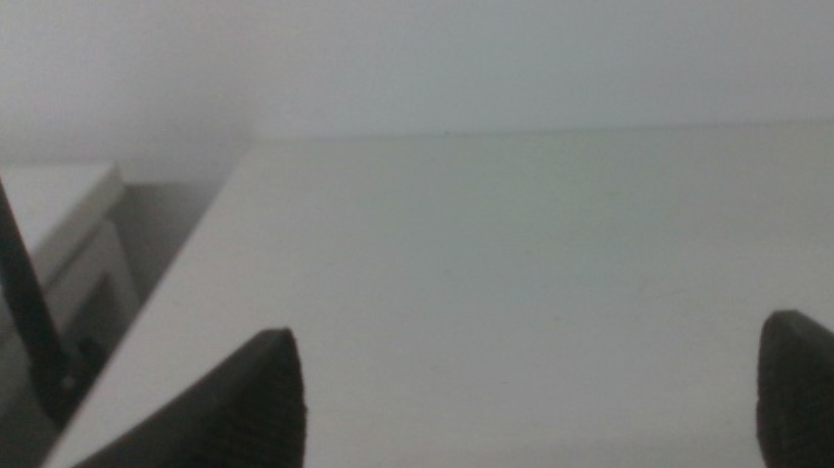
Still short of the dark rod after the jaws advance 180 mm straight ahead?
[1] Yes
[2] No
[1] Yes
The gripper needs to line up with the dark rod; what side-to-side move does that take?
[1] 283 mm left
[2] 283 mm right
[1] 283 mm left
